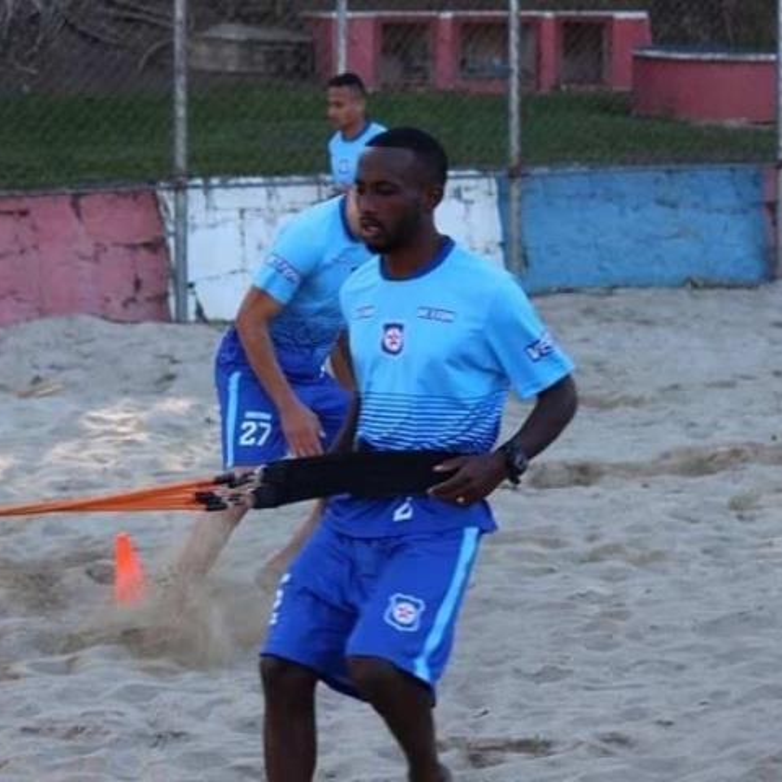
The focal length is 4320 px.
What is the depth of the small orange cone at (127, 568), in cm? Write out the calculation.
Opposite edges: (127, 533), (126, 603)
Actual span ≈ 23.9 cm
Apparent span = sqrt((127 - 126)^2 + (603 - 533)^2) = 70 px
Depth = focal length * actual span / apparent span = 4320 * 23.9 / 70 = 1475.0 cm
